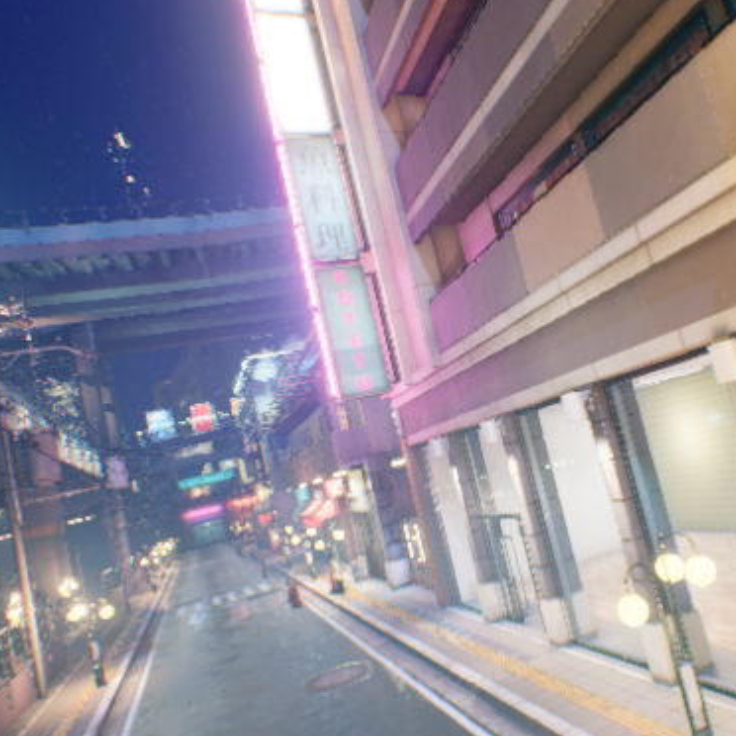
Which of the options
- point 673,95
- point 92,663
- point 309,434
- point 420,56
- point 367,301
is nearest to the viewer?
point 673,95

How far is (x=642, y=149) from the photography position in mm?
6702

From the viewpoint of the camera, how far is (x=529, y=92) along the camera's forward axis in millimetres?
8609

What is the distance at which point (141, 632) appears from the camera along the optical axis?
25782 mm

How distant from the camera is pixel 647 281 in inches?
284

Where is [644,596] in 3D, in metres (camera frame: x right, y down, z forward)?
(3.84, 3.17, 8.22)

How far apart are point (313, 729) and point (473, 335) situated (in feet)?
24.1

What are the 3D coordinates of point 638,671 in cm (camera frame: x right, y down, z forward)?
(397, 446, 868)

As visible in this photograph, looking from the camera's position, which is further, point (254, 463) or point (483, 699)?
point (254, 463)

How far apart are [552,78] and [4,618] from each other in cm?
2223

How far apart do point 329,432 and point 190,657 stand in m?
7.89

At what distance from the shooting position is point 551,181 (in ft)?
37.0

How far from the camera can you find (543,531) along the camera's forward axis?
1100 cm

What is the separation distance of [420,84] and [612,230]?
336 inches

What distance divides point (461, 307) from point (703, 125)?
624 centimetres

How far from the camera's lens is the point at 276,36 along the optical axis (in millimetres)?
17395

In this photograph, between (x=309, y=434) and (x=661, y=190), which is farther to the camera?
(x=309, y=434)

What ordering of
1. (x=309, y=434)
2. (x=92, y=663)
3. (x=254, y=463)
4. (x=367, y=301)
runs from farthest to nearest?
(x=254, y=463) → (x=309, y=434) → (x=92, y=663) → (x=367, y=301)

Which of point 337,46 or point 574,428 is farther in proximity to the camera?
point 574,428

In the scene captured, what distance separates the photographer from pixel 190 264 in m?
56.2

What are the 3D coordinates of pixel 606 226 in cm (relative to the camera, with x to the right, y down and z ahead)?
(296, -174, 747)

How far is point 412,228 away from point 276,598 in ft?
61.4

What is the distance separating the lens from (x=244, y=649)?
18548 mm
